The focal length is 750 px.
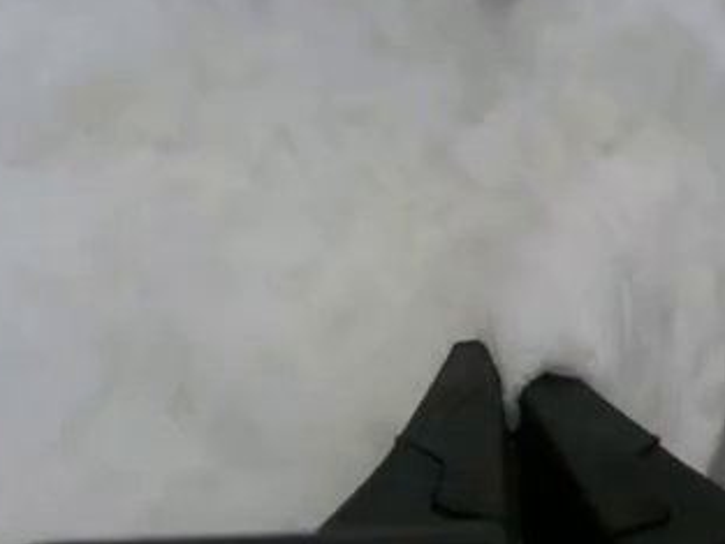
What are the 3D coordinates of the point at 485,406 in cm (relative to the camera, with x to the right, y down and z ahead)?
(1.4, 1.5, 8.2)

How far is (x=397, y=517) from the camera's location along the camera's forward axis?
0.060 metres

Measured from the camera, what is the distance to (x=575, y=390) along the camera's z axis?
0.281 ft

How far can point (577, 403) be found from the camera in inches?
3.21

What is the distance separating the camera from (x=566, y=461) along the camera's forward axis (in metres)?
0.070

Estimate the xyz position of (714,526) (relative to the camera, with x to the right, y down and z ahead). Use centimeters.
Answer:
(2.7, 2.0, 5.6)

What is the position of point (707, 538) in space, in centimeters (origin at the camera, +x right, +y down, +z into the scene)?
(2.6, 2.0, 5.4)

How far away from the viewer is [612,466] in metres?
0.067

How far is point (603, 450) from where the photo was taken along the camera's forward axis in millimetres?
70

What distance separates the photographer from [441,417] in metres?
0.080

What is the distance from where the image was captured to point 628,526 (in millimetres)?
58

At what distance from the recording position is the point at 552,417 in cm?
7.9
